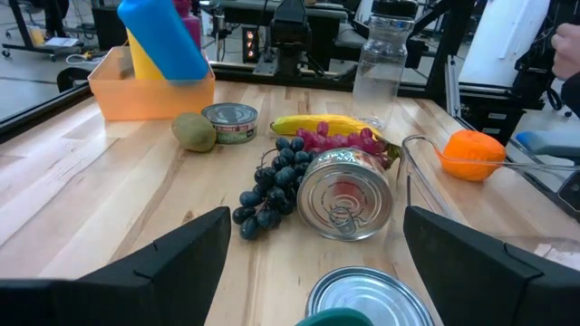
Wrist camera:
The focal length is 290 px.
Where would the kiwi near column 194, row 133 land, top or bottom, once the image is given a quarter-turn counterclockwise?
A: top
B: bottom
B
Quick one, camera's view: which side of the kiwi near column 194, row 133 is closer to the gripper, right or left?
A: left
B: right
B
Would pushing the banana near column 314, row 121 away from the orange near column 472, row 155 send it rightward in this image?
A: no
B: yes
A
